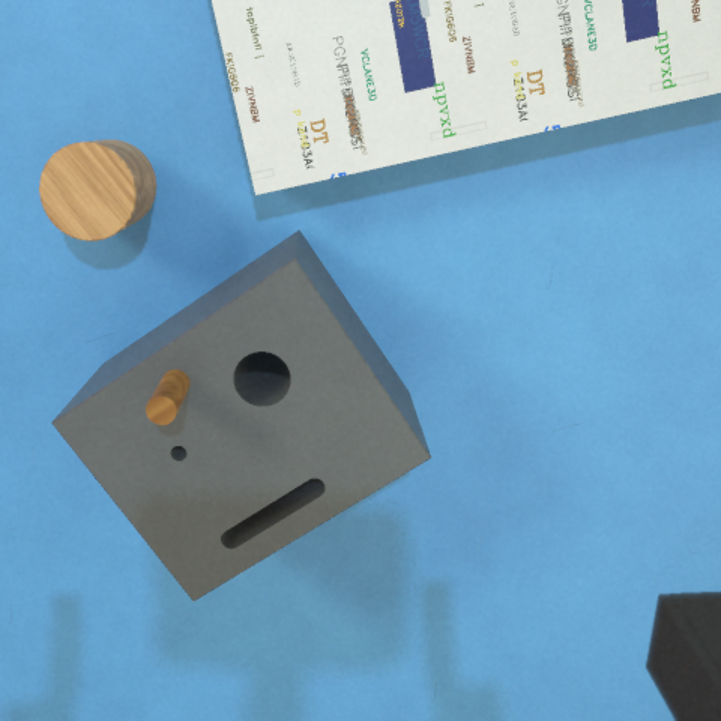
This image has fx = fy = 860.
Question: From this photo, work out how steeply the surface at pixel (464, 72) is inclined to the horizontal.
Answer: 0°

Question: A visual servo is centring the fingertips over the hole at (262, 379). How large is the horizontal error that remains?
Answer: 0.017m

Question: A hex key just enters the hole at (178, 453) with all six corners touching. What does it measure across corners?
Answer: 0.005m

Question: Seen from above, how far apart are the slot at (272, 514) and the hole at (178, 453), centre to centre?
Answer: 0.034m

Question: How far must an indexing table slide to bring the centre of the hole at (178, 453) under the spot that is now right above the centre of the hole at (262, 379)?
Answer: 0.034m

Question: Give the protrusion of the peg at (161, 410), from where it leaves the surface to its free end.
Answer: 0.025m

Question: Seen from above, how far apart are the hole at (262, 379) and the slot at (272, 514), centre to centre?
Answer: 0.043m

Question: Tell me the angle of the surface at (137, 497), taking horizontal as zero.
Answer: 0°

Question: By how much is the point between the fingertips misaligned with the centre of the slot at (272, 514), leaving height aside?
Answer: 0.059m

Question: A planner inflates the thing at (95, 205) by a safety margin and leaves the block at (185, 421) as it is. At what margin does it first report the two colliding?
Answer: 0.034m

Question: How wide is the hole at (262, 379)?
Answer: 0.017m

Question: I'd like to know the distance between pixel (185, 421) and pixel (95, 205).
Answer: 0.073m

